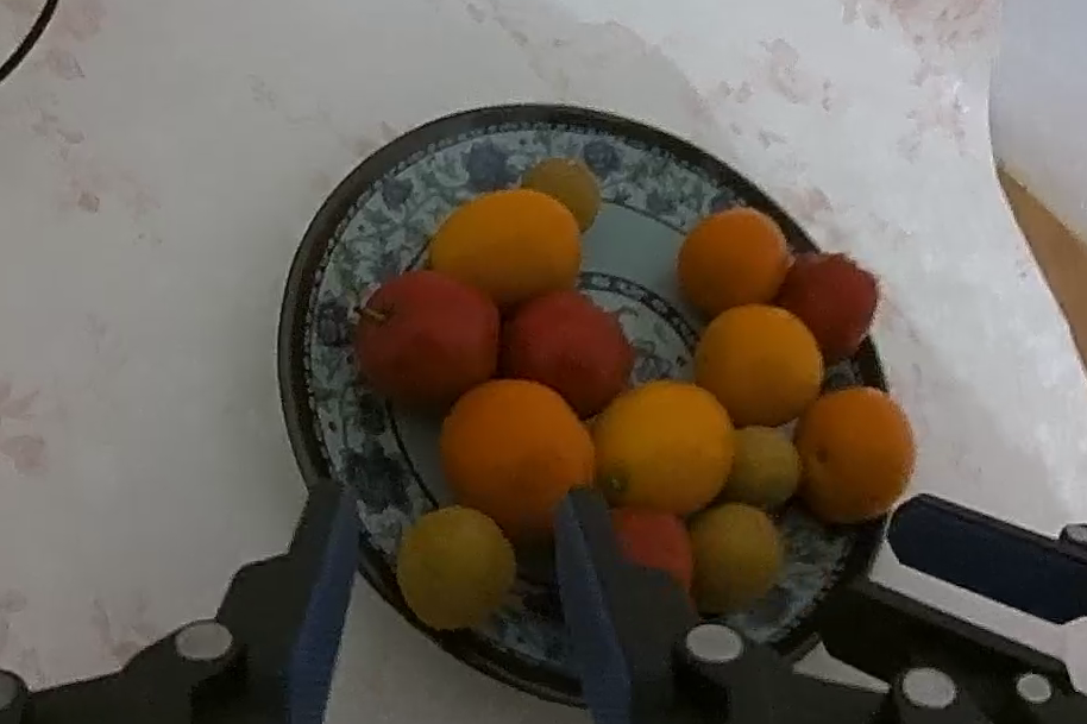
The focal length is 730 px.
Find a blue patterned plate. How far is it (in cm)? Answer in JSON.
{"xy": [371, 231], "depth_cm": 19.3}
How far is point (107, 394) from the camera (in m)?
0.165
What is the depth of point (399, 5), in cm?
26.7
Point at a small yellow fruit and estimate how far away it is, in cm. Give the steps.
Pixel: (457, 558)
Endpoints: (412, 610), (498, 524)
Apparent span = √((498 − 412)² + (610 − 524)²) = 122 px
Physical span ≈ 2.3 cm
Distance from the camera = focal length × physical span ÷ apparent span = 730 × 2.3 ÷ 122 = 13.8 cm
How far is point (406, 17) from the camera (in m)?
0.264
